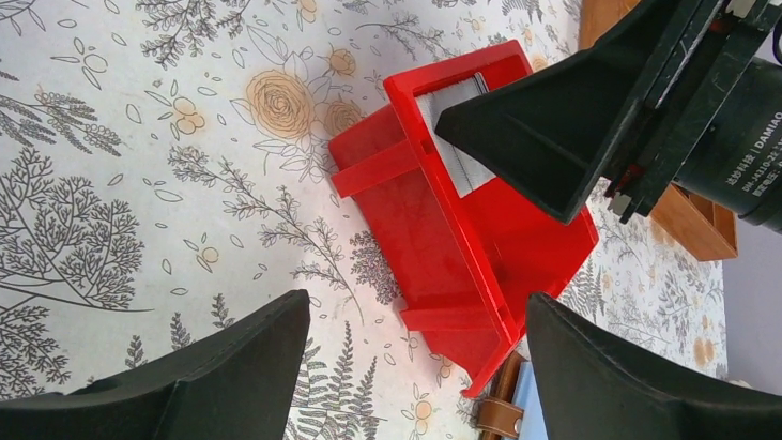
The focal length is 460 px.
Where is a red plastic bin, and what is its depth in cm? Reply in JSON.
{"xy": [477, 251], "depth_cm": 22.2}
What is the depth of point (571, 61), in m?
0.175
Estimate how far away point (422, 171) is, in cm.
22.1
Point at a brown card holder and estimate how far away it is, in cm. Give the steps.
Pixel: (500, 416)
Edges: (477, 419), (518, 429)
Span in the image = √((518 - 477)² + (429 - 419)²) = 42 px
True span ≈ 2.9 cm
Depth = focal length × true span / span in the image = 460 × 2.9 / 42 = 31.8 cm
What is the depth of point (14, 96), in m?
0.175
